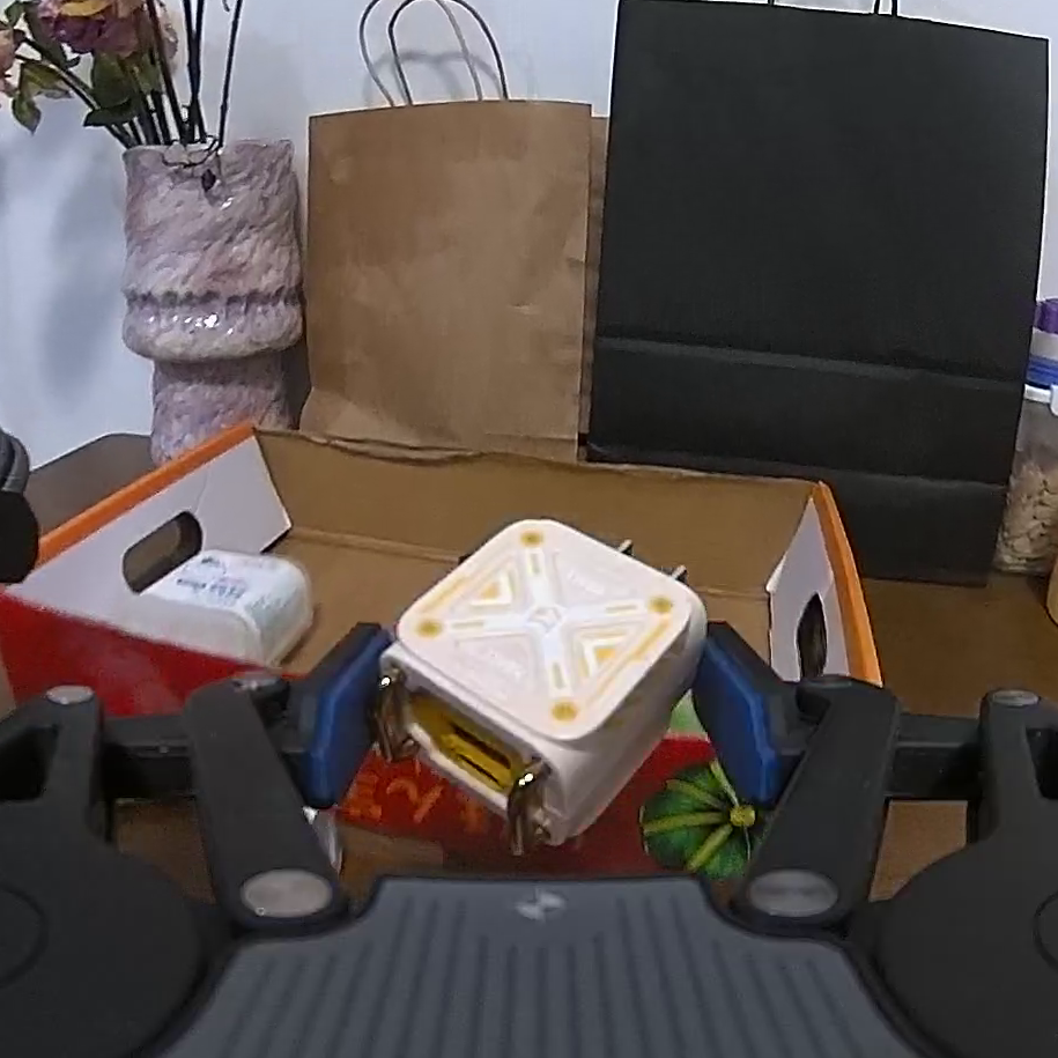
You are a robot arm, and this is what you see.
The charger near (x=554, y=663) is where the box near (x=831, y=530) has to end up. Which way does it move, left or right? Left
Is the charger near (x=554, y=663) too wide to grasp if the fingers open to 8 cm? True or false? False
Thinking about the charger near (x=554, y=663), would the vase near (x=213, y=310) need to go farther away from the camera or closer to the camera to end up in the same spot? Closer
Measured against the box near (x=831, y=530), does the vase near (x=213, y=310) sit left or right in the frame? Left
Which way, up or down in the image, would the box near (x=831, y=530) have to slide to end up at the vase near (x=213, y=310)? Up
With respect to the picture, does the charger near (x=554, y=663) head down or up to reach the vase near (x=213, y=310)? Up
